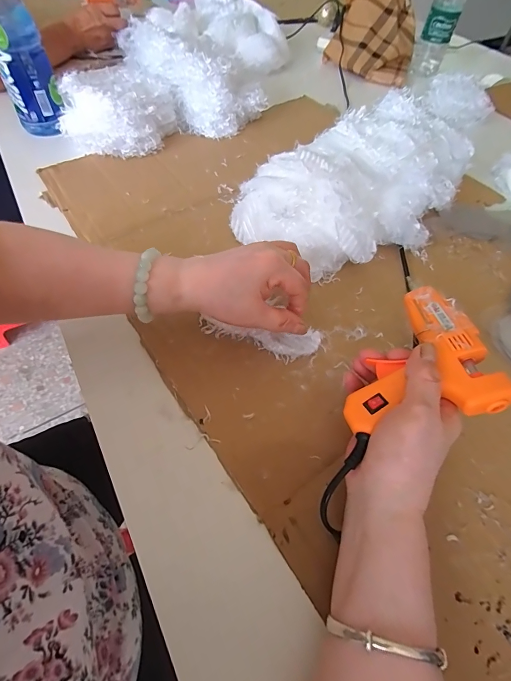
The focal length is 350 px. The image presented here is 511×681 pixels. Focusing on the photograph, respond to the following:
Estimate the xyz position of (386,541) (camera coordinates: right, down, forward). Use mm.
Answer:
(77, 118, 215)

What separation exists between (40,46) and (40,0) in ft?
2.910

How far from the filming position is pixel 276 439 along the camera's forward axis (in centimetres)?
29.8

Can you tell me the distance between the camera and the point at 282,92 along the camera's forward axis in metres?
0.876

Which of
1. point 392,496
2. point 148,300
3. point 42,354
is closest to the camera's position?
point 392,496

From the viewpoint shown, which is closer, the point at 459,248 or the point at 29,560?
the point at 29,560

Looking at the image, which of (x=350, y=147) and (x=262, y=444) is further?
(x=350, y=147)

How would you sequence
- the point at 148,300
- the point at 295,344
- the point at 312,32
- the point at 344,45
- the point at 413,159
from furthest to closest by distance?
the point at 312,32 → the point at 344,45 → the point at 413,159 → the point at 295,344 → the point at 148,300

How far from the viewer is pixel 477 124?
68.7cm

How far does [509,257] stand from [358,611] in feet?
1.449

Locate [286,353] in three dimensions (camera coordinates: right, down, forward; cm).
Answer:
(3.0, 1.2, 33.9)

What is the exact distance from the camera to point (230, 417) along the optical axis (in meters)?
0.306

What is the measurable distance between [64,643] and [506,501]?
0.318m

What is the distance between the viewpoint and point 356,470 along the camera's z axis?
249 mm

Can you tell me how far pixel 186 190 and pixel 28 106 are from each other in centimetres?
30.0

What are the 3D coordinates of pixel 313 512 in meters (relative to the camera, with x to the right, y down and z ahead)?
(0.044, 0.128, 0.274)

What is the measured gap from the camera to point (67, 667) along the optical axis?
205 mm

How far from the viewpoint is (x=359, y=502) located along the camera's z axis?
237 mm

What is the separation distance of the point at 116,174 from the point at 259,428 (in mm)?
422

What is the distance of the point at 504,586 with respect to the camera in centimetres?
25.4

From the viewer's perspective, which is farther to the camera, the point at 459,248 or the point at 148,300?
the point at 459,248

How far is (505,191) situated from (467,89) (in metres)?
0.278

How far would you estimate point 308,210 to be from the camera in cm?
39.8
